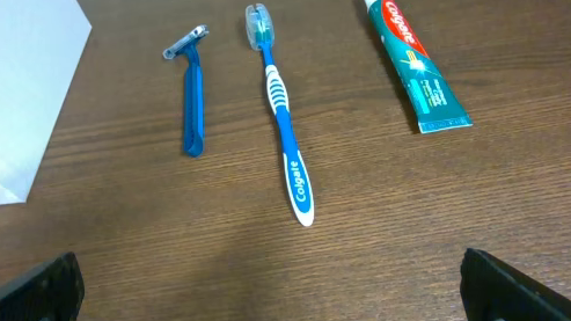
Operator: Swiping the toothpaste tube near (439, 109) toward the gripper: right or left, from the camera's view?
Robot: Left.
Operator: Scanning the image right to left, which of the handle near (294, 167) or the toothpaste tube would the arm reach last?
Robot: The handle.
